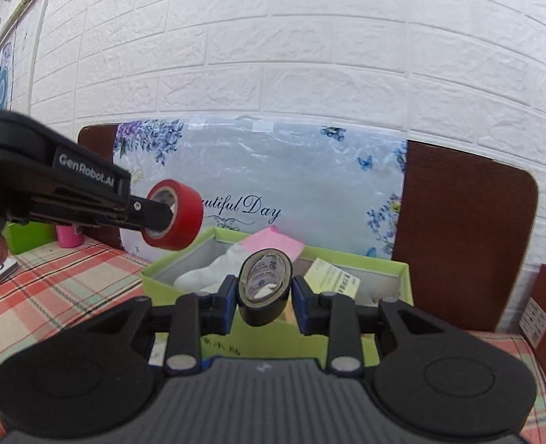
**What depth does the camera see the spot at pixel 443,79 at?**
Somewhere near 0.28 m.

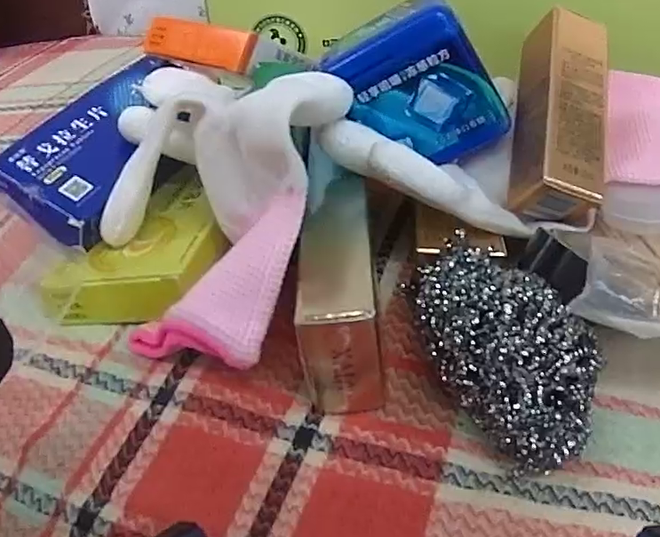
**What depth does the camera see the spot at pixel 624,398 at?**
Somewhere near 0.19 m.

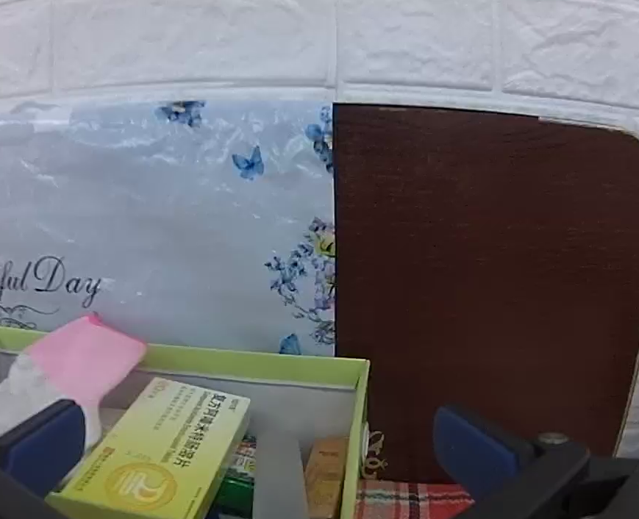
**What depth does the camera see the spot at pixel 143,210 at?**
Somewhere near 0.33 m.

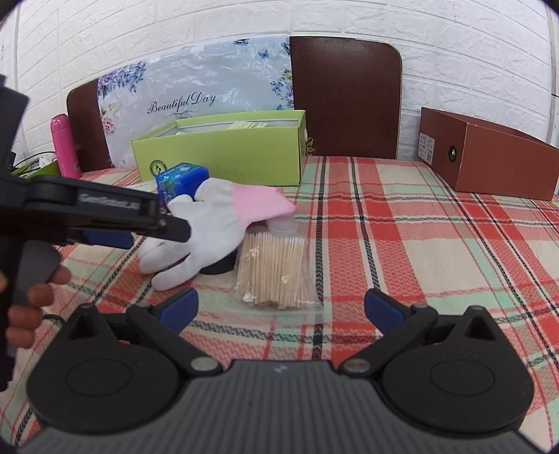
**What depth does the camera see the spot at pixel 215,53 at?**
Somewhere near 0.42 m.

